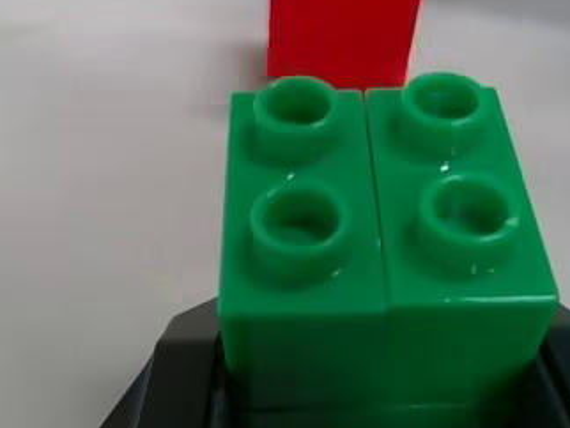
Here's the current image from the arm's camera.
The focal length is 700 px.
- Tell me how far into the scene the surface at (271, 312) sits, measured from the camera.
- I'd say 6.8 cm.
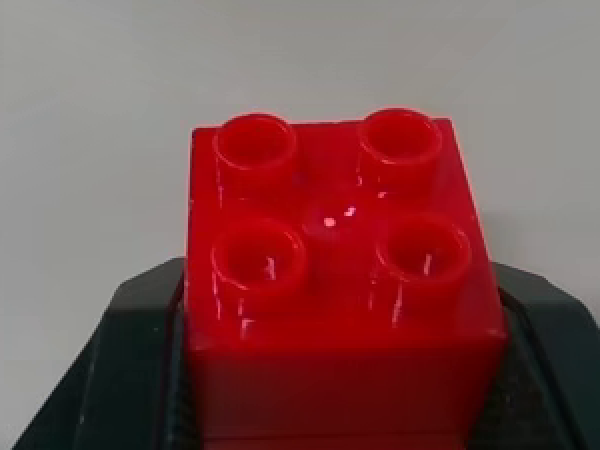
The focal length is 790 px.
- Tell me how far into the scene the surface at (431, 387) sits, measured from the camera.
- I'd say 7.8 cm.
